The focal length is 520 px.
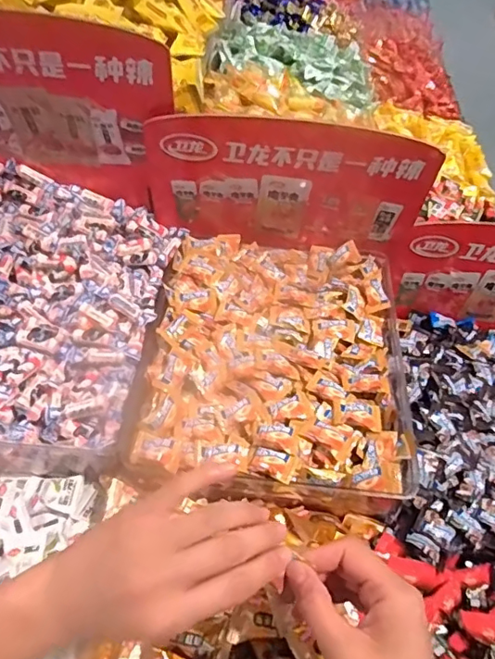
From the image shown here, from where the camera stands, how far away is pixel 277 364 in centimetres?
49.5

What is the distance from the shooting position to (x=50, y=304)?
509 millimetres

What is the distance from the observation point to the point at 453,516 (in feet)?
1.572

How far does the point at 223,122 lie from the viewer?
0.487 metres

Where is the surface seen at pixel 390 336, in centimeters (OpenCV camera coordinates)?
(15.3, 0.7, 55.8)

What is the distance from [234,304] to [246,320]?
0.022m

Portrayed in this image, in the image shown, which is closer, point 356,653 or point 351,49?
point 356,653

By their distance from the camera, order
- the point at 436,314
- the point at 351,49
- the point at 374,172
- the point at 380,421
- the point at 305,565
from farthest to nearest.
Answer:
1. the point at 351,49
2. the point at 436,314
3. the point at 374,172
4. the point at 380,421
5. the point at 305,565

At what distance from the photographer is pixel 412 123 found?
101.8 centimetres

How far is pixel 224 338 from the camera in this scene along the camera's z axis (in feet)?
1.716

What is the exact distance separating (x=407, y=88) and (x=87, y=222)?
0.839 metres

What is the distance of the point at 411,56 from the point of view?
47.72 inches

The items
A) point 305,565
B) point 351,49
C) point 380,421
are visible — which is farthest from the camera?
point 351,49

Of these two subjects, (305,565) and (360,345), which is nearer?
(305,565)

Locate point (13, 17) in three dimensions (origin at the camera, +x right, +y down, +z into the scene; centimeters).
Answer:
(-19.2, -25.7, 42.8)

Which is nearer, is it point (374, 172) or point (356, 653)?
point (356, 653)

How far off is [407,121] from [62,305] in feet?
2.650

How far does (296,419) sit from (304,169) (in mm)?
248

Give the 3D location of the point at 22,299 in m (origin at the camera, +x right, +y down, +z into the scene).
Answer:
(-0.215, -0.029, 0.500)

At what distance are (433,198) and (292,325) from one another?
36.9 centimetres

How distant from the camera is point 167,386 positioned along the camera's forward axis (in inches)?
18.39

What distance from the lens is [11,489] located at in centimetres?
48.0

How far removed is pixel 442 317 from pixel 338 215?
0.745 ft
